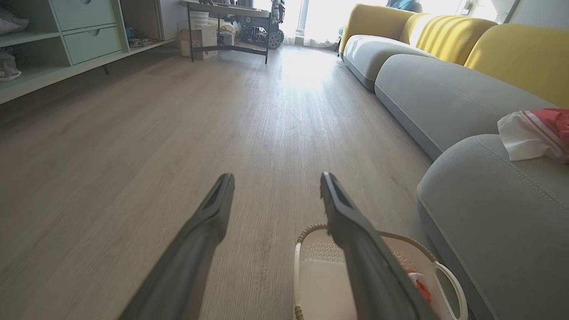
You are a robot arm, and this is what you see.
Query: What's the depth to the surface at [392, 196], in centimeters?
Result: Roughly 81.3 cm
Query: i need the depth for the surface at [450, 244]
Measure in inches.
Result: Roughly 20.3 in
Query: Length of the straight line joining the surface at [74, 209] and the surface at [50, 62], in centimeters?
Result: Roughly 96.7 cm
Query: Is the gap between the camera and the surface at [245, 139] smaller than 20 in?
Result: Nope
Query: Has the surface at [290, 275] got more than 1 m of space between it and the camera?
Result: Nope
